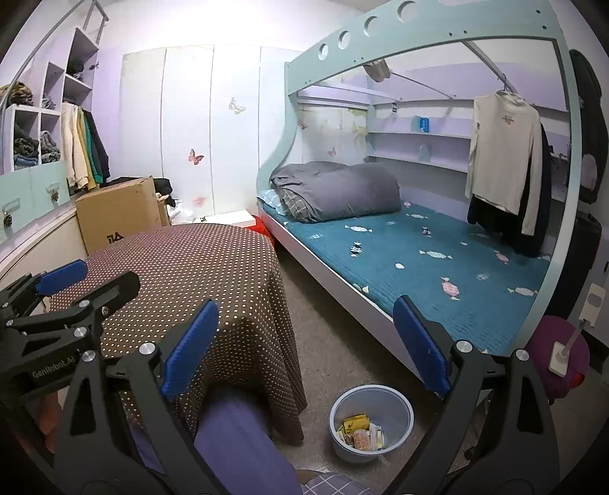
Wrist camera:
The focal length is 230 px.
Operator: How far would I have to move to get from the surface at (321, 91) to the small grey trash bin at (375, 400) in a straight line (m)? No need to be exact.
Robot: 2.2 meters.
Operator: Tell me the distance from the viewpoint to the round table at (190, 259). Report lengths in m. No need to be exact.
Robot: 0.5 meters.
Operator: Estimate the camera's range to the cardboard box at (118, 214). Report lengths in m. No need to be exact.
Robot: 0.9 meters.
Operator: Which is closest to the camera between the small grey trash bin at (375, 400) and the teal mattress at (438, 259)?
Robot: The small grey trash bin.
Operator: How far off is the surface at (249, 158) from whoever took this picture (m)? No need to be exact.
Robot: 1.8 meters.
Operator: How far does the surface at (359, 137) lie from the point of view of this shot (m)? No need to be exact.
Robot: 2.2 meters.
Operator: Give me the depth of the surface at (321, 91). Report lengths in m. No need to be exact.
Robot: 1.8 meters.
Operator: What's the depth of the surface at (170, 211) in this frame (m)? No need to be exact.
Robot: 1.5 meters.
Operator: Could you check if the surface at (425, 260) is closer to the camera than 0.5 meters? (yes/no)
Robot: No.
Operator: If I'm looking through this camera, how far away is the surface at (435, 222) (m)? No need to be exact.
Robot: 1.5 meters.
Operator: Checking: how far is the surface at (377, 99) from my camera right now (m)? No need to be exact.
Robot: 2.0 meters.
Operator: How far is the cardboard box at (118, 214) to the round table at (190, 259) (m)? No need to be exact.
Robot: 0.8 meters.
